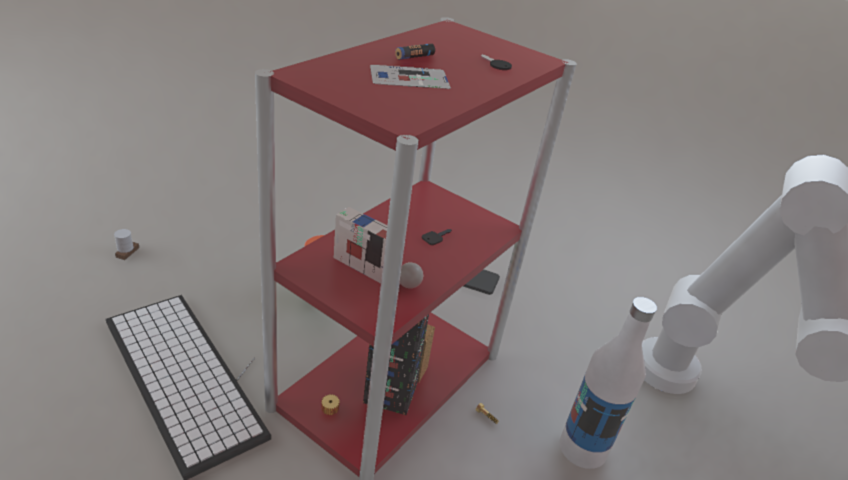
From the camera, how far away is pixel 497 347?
112.2cm

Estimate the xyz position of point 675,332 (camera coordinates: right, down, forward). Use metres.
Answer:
(0.419, 0.154, 1.068)

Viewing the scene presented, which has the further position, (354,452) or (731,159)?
(731,159)

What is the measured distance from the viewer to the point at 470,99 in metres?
0.693

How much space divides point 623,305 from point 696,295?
275 millimetres

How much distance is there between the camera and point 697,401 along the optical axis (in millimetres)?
1121

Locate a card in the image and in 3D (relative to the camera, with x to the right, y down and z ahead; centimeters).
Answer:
(409, 76), at (-1.6, -18.4, 72.2)

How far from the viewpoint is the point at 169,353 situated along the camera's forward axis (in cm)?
103.8

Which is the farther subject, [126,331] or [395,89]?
[126,331]

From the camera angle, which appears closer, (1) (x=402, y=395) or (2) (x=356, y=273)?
(2) (x=356, y=273)

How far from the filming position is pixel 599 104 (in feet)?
7.154

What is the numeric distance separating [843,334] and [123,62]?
1977mm

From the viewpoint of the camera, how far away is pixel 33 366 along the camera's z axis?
1.005m

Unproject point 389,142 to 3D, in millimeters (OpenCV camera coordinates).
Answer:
(-33, -93, 613)

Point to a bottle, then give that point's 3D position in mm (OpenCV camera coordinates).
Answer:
(607, 391), at (253, 209, 884)

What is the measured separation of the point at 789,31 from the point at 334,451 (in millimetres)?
3421

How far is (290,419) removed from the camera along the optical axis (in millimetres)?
974

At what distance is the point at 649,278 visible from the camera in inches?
55.11

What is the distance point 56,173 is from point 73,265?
353mm
